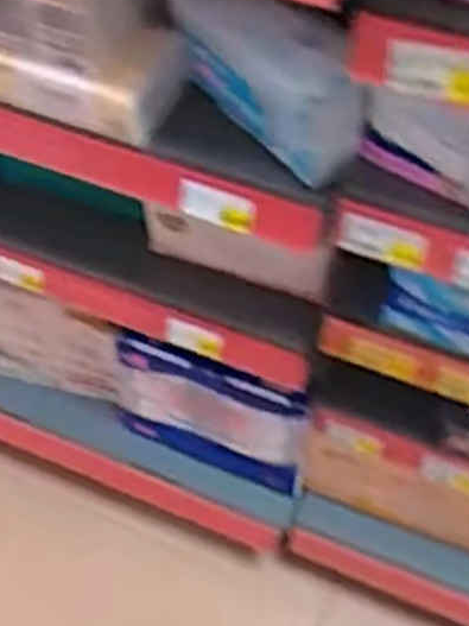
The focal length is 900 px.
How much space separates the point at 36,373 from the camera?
1.276 metres

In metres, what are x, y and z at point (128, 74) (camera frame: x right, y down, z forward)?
(-0.080, -0.180, 0.673)

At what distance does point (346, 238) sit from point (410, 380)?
0.668 ft

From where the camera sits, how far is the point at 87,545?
4.930 ft

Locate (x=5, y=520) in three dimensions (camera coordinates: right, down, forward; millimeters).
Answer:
(-396, 358, 1559)

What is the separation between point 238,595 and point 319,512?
0.801 feet

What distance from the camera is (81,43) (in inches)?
25.85

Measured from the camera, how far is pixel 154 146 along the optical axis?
72.7 centimetres

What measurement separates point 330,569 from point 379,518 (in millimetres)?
113

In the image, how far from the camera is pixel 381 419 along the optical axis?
1001 millimetres

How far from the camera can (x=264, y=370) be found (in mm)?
949

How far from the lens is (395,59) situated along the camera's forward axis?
518 mm

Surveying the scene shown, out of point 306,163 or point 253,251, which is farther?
point 253,251

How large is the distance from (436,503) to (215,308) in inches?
15.71

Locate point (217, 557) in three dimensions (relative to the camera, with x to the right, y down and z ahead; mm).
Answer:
(-26, 375, 1393)

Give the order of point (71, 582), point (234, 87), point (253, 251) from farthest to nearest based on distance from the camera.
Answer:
point (71, 582), point (253, 251), point (234, 87)

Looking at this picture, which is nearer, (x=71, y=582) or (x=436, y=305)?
(x=436, y=305)

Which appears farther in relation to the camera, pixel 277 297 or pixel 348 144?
pixel 277 297

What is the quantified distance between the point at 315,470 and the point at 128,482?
1.025 ft

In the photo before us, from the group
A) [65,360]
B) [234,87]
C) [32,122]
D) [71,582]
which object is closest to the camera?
[234,87]

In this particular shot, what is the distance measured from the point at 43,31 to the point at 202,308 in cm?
38.4

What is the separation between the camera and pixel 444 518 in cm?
113.7

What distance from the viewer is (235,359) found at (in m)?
0.952
